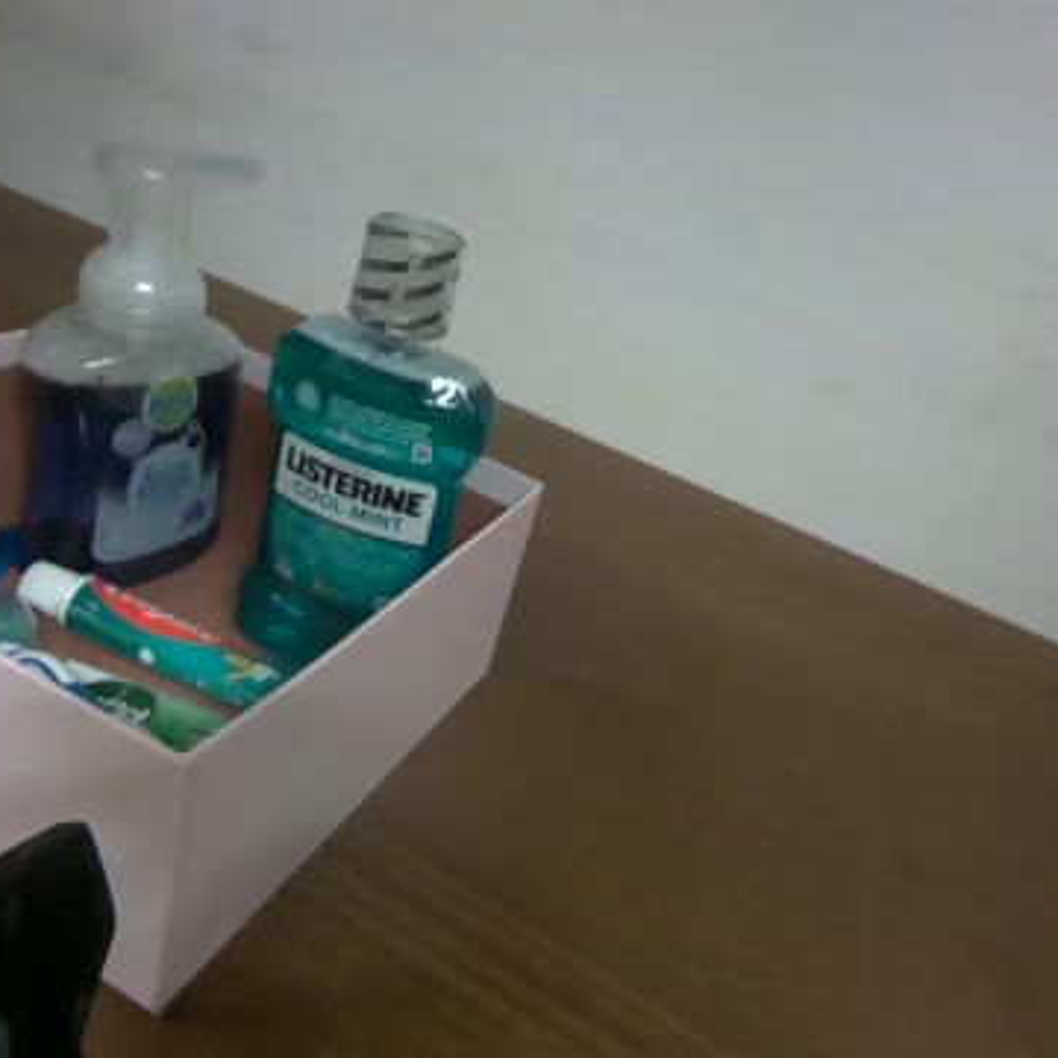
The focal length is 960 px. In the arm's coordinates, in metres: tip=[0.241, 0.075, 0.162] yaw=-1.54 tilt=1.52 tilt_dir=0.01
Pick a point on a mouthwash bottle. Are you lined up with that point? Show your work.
Mouthwash bottle: pixel (380, 401)
Going straight down, the gripper lands: below the image
Gap right in the image ≈ -0.048 m
Gap up in the image ≈ 0.225 m
Image right, in the arm's axes = (cos(yaw), sin(yaw)) = (cos(-1.54), sin(-1.54)) = (0.031, -1.000)
Image up, in the arm's axes = (-sin(yaw), cos(yaw)) = (1.000, 0.031)
Move = gap right × image right + gap up × image up = -0.048 × (0.031, -1.000) + 0.225 × (1.000, 0.031) = (0.224, 0.055) m
Goal = tip + move = (0.241, 0.075) + (0.224, 0.055) = (0.465, 0.130) m
Length of the move = √(0.224² + 0.055²) = 0.231 m
Lined up (within 0.02 m)? 0.231 ≥ 0.02, so no
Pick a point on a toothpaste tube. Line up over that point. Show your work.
Toothpaste tube: pixel (86, 603)
Going straight down, the gripper lands: below the image
Gap right in the image ≈ -0.136 m
Gap up in the image ≈ 0.222 m
Image right, in the arm's axes = (cos(yaw), sin(yaw)) = (cos(-1.54), sin(-1.54)) = (0.031, -1.000)
Image up, in the arm's axes = (-sin(yaw), cos(yaw)) = (1.000, 0.031)
Move = gap right × image right + gap up × image up = -0.136 × (0.031, -1.000) + 0.222 × (1.000, 0.031) = (0.218, 0.143) m
Goal = tip + move = (0.241, 0.075) + (0.218, 0.143) = (0.459, 0.218) m
Length of the move = √(0.218² + 0.143²) = 0.261 m
Lined up to begin with (within 0.02 m)? 0.261 ≥ 0.02, so no
